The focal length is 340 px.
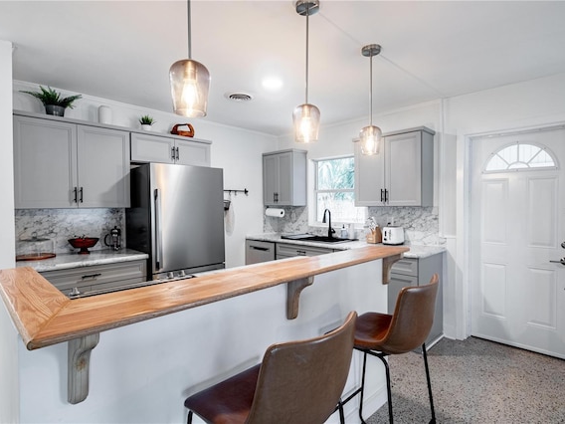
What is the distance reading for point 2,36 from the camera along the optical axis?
2177 mm

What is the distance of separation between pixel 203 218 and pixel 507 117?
10.1 ft

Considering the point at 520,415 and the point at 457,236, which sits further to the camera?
the point at 457,236

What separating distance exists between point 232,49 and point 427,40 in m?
1.33

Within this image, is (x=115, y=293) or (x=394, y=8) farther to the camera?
(x=394, y=8)

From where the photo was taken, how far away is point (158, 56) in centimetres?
248

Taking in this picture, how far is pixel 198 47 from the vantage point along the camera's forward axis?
2.35 metres

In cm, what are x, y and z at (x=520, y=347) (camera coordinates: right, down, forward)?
(228, 130, 325)

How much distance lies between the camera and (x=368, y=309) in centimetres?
225

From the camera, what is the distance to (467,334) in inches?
139

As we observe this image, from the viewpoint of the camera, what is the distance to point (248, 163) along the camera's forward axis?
490cm

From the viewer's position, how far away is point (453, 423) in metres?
2.16

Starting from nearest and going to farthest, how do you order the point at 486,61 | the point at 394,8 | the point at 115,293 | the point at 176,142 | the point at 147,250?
the point at 115,293 → the point at 394,8 → the point at 486,61 → the point at 147,250 → the point at 176,142

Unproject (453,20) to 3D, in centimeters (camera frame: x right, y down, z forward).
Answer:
(102, -115, 204)

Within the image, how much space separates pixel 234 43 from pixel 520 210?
298 cm

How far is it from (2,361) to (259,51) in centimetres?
228

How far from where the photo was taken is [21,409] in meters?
0.93

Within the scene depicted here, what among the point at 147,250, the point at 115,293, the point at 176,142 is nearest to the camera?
the point at 115,293

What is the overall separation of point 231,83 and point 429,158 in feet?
7.14

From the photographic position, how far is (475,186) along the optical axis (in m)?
3.50

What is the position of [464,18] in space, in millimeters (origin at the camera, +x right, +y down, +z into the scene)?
(1079, -1150, 2016)

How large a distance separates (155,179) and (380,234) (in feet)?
8.20

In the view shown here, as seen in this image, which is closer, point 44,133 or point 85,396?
point 85,396
